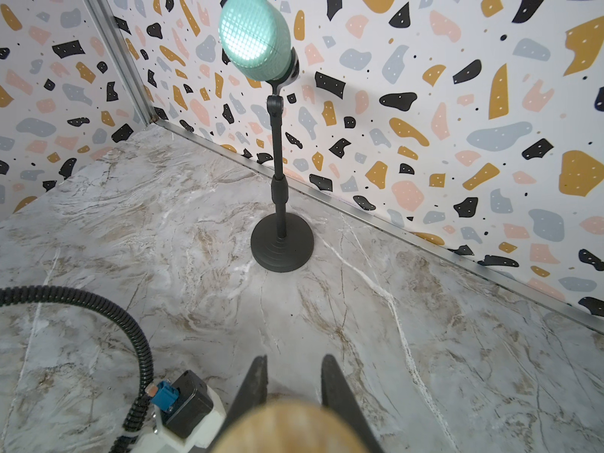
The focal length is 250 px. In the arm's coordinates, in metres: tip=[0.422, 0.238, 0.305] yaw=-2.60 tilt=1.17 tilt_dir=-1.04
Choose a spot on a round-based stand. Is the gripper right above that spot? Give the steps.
Round-based stand: pixel (281, 255)
Spot straight below the gripper: (291, 432)
Gap right in the image ≈ -0.020 m
Gap up in the image ≈ 0.222 m
Image right, in the arm's axes = (cos(yaw), sin(yaw)) = (cos(-2.60), sin(-2.60)) = (-0.857, -0.516)
Image up, in the arm's axes = (-sin(yaw), cos(yaw)) = (0.516, -0.857)
Move = gap right * image right + gap up * image up = -0.020 * (-0.857, -0.516) + 0.222 * (0.516, -0.857) = (0.132, -0.180) m
Goal = tip + move = (0.422, 0.238) + (0.132, -0.180) = (0.554, 0.058) m
Distance to move = sqrt(0.132^2 + (-0.180)^2) = 0.223 m
Lined up (within 0.02 m)? 0.223 >= 0.02, so no
